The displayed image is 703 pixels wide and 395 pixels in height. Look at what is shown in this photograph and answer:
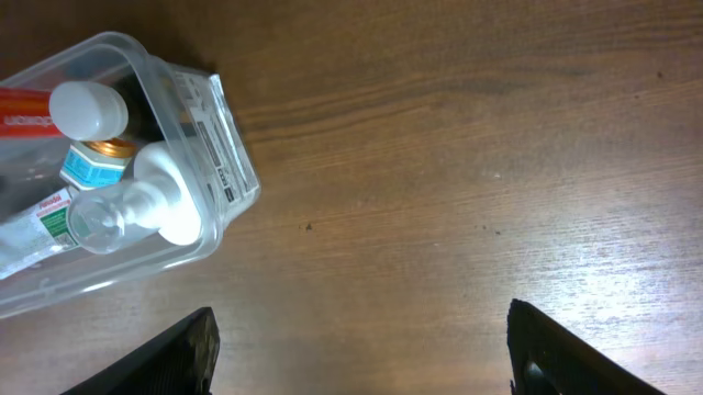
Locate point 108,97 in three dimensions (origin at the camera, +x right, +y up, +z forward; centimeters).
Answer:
(-12.6, 5.2, 18.6)

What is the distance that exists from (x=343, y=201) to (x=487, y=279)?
0.134 m

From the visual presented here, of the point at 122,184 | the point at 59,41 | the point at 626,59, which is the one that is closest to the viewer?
the point at 122,184

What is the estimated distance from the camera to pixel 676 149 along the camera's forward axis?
9.64 inches

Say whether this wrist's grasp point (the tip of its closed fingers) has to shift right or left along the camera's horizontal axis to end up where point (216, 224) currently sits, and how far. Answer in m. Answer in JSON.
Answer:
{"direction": "left", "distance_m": 0.077}

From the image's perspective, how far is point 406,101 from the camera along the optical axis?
0.265 meters

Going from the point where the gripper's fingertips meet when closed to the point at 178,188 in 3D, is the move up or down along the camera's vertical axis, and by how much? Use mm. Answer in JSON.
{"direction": "up", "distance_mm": 39}

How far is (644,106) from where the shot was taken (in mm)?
241

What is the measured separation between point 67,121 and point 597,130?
1.075ft

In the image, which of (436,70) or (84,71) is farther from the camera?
(436,70)

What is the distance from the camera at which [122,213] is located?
0.563 ft

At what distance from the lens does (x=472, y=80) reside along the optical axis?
0.254 meters

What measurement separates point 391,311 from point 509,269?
4.09 inches

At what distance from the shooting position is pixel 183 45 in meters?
0.281

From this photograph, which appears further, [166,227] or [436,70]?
[436,70]

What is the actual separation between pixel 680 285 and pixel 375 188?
0.795 feet

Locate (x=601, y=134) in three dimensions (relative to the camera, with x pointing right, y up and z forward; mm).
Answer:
(179, 44, 250)

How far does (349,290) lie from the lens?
313 mm

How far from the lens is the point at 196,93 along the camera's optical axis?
0.237 metres

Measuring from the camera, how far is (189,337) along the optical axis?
0.244 ft

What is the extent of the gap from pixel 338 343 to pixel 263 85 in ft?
0.777

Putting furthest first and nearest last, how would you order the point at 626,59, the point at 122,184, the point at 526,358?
the point at 626,59 > the point at 122,184 > the point at 526,358

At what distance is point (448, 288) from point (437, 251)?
3.4 centimetres

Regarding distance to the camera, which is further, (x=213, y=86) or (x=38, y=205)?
(x=38, y=205)

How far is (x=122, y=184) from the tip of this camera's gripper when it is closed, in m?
0.151

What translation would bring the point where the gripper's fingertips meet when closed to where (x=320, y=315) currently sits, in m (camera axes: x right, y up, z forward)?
(-0.025, -0.074, 0.230)

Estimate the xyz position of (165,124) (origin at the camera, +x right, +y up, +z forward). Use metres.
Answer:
(-0.099, 0.039, 0.193)
